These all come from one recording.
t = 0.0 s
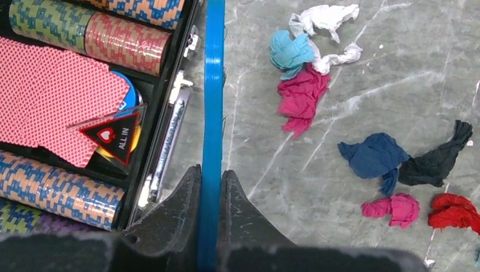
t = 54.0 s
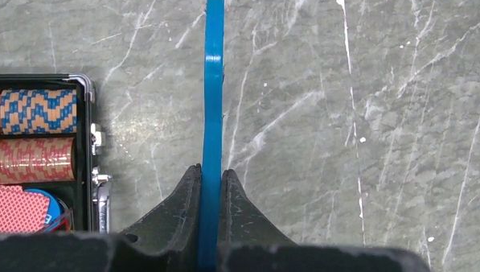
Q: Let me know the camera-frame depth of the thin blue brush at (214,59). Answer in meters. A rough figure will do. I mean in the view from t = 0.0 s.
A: 0.12
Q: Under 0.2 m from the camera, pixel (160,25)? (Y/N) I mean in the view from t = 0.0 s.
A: N.
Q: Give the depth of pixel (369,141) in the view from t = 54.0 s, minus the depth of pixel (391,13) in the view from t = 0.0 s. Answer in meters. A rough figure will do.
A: 0.06
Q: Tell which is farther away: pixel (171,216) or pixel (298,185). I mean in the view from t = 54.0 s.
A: pixel (298,185)
